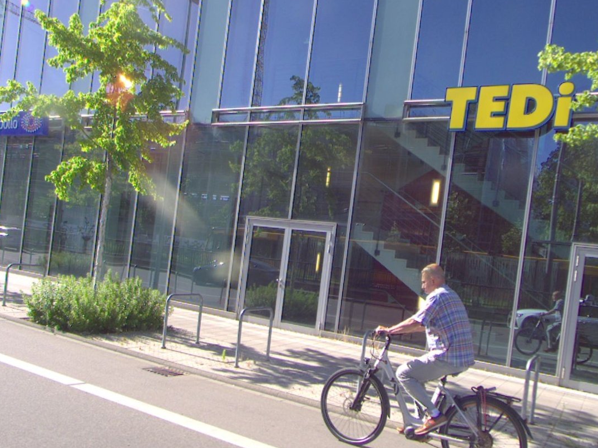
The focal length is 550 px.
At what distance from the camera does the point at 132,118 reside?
10090 millimetres

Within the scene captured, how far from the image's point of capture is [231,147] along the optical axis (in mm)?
15746

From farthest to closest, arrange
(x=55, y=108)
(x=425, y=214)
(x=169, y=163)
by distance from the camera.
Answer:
(x=169, y=163) → (x=425, y=214) → (x=55, y=108)

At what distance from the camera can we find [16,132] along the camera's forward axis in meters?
17.8

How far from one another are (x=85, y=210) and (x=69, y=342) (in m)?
14.3

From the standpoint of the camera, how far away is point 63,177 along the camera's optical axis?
11097 mm

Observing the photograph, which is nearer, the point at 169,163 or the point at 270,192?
the point at 270,192

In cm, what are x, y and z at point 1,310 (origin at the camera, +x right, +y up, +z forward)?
(-588, -165, 1068)

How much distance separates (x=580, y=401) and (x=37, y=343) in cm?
825

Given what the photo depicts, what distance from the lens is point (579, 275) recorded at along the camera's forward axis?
30.8 feet

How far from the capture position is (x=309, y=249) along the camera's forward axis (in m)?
37.3

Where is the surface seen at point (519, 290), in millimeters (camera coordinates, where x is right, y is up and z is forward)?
(3979, -1157, 9878)

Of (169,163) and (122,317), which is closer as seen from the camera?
(122,317)

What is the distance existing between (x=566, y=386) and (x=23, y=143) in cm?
1679

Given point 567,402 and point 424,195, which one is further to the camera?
point 424,195

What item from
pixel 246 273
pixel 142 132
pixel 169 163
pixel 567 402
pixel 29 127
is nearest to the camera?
pixel 567 402

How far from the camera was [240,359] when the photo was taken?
315 inches

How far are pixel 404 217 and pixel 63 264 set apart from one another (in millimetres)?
13317

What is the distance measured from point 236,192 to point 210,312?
4019 millimetres

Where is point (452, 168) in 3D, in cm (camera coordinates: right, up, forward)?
(296, 103, 1077)

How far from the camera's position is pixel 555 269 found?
9.62 metres

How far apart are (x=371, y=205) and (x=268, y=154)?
3550 millimetres

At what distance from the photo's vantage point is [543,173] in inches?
390
